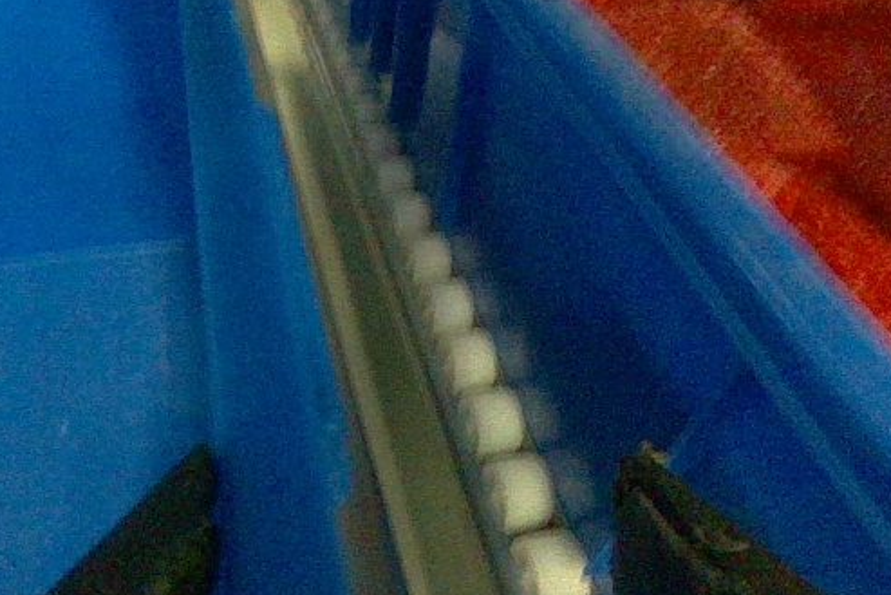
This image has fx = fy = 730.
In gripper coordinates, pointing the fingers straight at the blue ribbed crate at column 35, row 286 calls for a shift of 15.4 cm to the left and 9.0 cm down.
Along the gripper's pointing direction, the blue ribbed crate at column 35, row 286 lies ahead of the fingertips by 20.7 cm.
